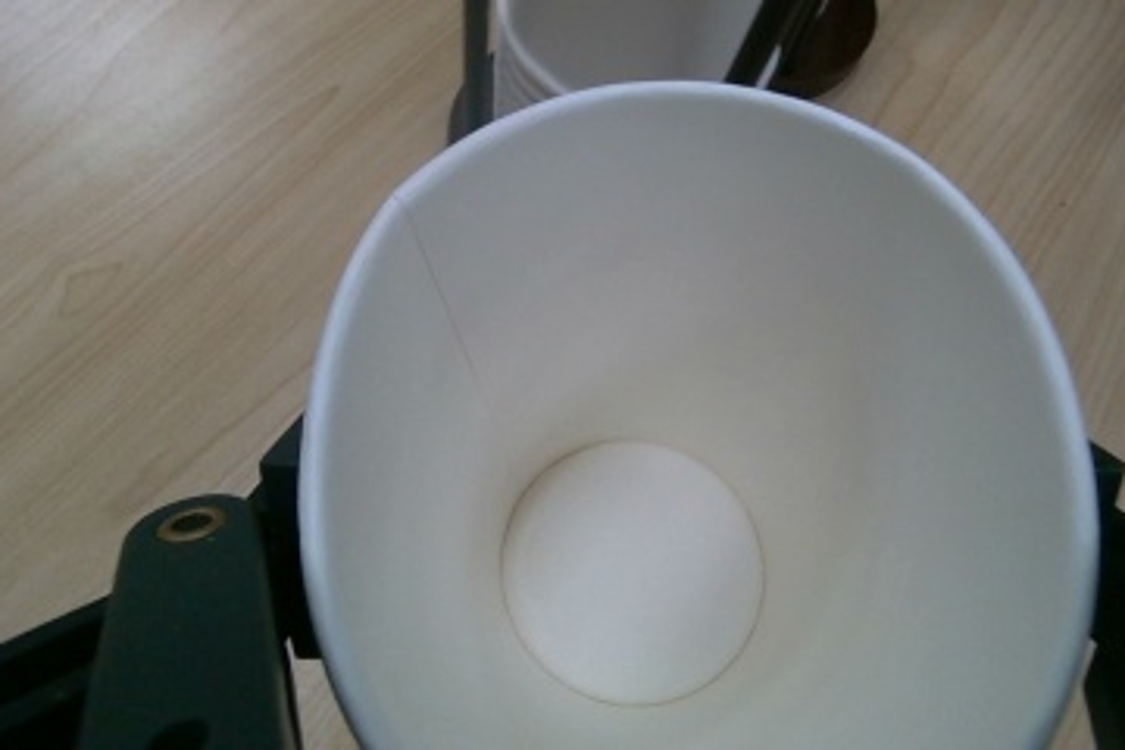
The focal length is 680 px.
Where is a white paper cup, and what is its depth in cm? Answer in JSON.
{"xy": [698, 507], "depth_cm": 13.1}
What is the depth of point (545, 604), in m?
0.132
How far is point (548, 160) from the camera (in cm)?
8.4
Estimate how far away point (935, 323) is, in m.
0.080
